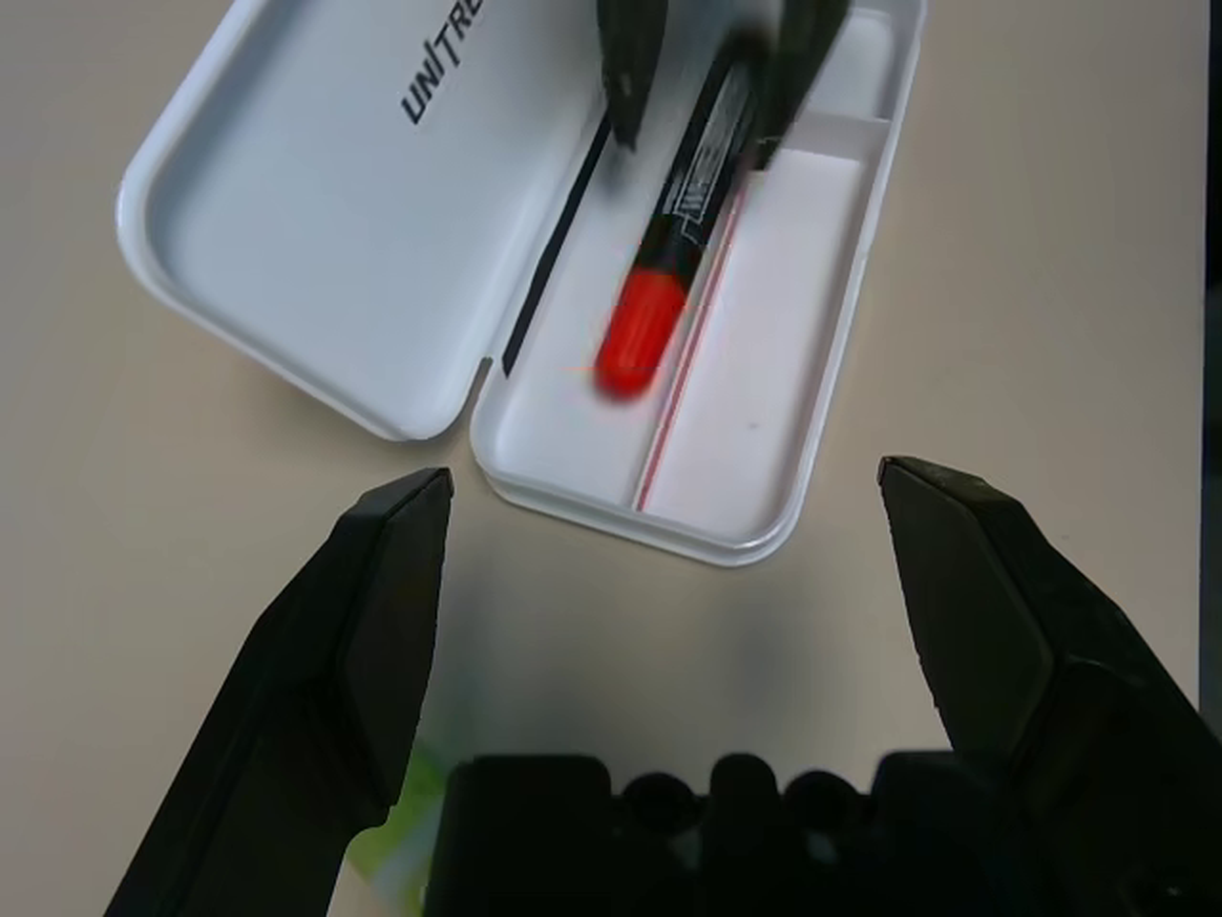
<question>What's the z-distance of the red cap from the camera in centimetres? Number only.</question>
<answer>20.0</answer>
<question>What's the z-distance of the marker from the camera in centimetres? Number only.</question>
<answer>22.0</answer>
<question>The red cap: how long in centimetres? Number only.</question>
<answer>3.5</answer>
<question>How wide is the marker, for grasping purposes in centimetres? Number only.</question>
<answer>1.7</answer>
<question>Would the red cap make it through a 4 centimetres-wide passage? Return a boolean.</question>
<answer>True</answer>
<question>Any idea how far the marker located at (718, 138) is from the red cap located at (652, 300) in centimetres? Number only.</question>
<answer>5.9</answer>
